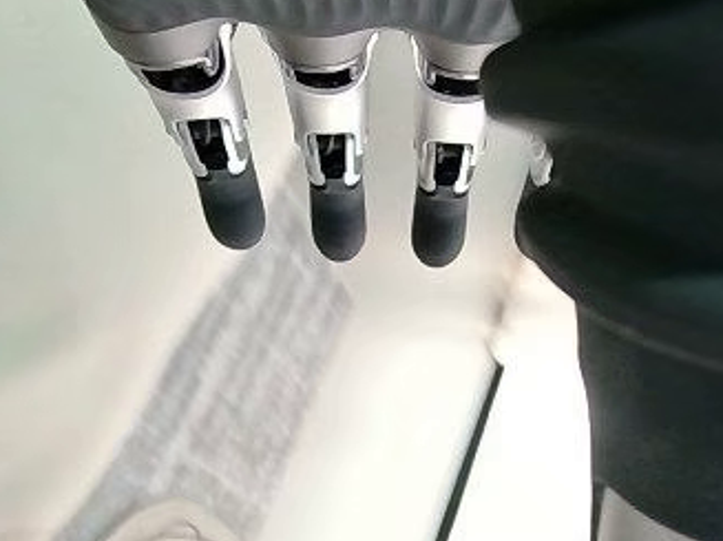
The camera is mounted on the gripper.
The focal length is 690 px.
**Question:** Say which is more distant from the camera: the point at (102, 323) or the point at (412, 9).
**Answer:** point at (102, 323)

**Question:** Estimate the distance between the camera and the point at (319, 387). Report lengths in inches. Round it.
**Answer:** 54

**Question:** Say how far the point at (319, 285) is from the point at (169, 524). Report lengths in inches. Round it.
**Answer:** 21

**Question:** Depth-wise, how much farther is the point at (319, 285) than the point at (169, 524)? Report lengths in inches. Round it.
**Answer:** 13

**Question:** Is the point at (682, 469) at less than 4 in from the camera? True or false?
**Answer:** true

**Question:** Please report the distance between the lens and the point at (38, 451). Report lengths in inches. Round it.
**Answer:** 15

